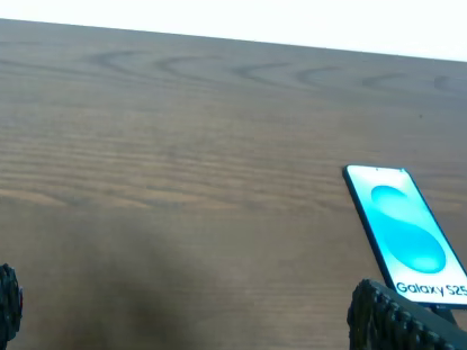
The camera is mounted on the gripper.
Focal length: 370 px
Along the tool axis, the phone seen at (421, 267) sits beyond the tool tip by 18.1 centimetres.
Relative to the end effector, the phone seen at (421, 267) falls on the right.
